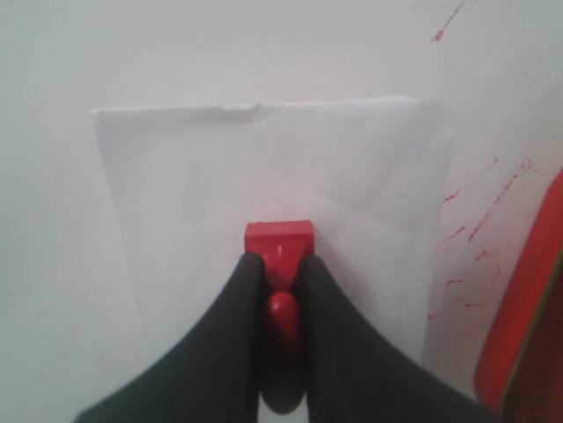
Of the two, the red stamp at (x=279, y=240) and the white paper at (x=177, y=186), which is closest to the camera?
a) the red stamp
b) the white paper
a
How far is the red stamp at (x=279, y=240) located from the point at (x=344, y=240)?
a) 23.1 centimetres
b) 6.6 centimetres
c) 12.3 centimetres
b
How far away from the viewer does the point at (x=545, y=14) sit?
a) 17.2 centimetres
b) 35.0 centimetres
a
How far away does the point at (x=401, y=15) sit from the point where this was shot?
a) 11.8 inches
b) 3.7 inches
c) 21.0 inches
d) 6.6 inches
d
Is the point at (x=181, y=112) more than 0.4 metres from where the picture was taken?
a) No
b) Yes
a
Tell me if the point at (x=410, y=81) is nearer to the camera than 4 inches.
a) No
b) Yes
a
